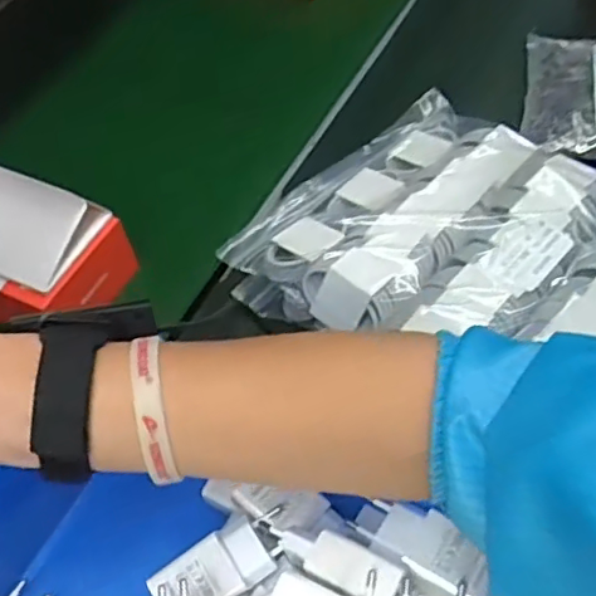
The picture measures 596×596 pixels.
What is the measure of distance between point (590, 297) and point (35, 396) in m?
0.32

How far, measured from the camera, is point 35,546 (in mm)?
423

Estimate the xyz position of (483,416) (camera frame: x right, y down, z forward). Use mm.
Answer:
(74, 47, 283)

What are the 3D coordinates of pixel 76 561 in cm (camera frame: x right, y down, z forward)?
(-13.5, 16.0, 42.7)

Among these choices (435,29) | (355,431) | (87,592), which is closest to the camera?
(355,431)

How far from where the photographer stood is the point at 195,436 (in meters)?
0.32

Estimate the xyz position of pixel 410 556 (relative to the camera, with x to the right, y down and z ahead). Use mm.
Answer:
(56, 128, 348)

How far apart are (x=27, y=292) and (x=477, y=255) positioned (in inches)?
11.95

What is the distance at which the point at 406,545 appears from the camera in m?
0.35

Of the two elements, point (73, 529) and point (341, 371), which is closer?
point (341, 371)

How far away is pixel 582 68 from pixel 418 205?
260mm

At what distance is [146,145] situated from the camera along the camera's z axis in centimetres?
73.7

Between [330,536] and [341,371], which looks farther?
[330,536]

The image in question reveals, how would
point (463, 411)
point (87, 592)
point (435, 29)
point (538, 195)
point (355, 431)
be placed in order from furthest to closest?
point (435, 29) > point (538, 195) > point (87, 592) > point (355, 431) > point (463, 411)

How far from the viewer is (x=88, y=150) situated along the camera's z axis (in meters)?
0.73

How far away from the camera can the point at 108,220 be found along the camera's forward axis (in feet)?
1.74

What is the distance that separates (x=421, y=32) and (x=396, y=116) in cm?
16.0

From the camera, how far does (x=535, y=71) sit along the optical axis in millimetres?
665

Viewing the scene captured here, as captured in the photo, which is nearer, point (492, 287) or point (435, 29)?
point (492, 287)

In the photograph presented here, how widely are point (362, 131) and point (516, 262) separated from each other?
198mm

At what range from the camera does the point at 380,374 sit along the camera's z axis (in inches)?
12.28

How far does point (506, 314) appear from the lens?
1.461 feet

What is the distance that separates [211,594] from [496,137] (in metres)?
0.37
